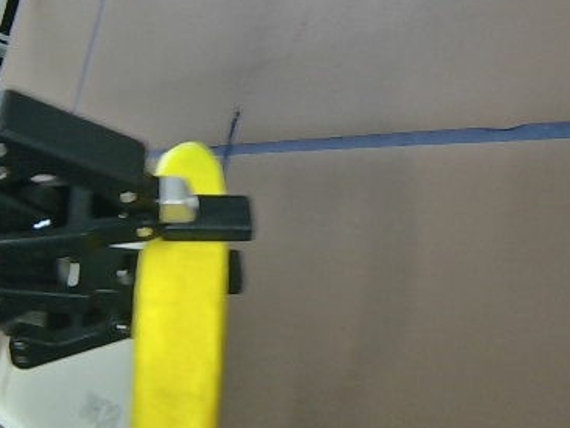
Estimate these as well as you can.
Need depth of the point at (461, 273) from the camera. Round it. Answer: Around 43 cm.
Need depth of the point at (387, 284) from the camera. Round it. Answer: Around 48 cm.
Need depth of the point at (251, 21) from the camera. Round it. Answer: Around 69 cm.
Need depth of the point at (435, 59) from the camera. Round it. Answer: Around 49 cm.
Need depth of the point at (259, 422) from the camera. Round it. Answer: Around 55 cm.
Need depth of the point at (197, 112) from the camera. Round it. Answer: Around 73 cm.
